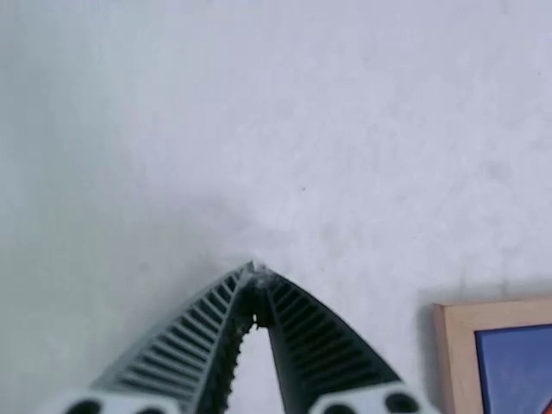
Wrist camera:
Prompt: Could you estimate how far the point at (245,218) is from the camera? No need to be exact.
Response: 14 centimetres

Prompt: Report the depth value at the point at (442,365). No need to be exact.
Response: 14 centimetres

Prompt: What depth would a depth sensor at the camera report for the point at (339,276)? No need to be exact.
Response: 14 centimetres

